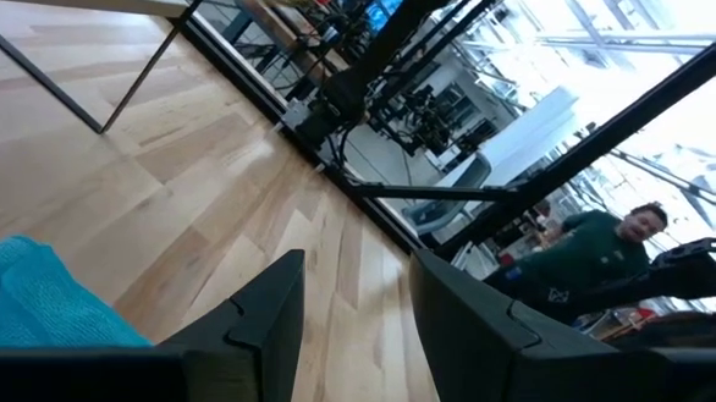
**The teal cloth at (11,301) is the target. How far do I shift sideways and vertically to align? Measure in inches. Number only. Use signs: + is left and down.**
+6.8, +2.4

**Let me know the depth of the teal cloth at (11,301). Measure in inches. Number only.**
7.9

